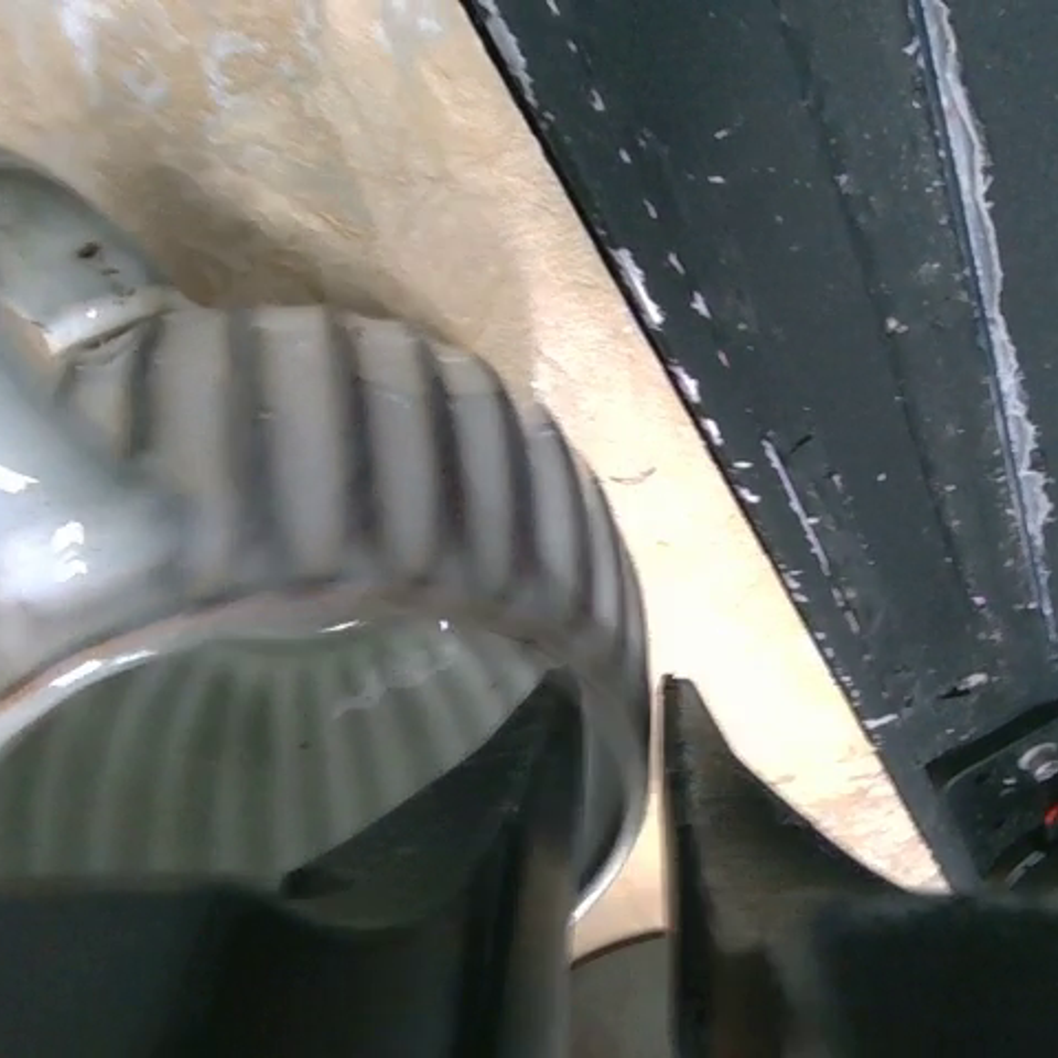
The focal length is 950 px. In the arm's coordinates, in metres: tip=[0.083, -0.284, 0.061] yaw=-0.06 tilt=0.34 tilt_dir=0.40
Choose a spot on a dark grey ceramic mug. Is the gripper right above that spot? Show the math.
Dark grey ceramic mug: pixel (263, 556)
Spot straight below the gripper: (620, 692)
Offset right in the image ≈ -0.040 m
Offset up in the image ≈ 0.053 m
Image right, in the arm's axes = (cos(yaw), sin(yaw)) = (cos(-0.06), sin(-0.06)) = (0.998, -0.060)
Image up, in the arm's axes = (-sin(yaw), cos(yaw)) = (0.060, 0.998)
Move = offset right × image right + offset up × image up = -0.040 × (0.998, -0.060) + 0.053 × (0.060, 0.998) = (-0.037, 0.055) m
Target = tip + move = (0.083, -0.284) + (-0.037, 0.055) = (0.046, -0.229) m
Distance to move = √((-0.037)² + 0.055²) = 0.066 m
Lined up (within 0.02 m)? 0.066 ≥ 0.02, so no
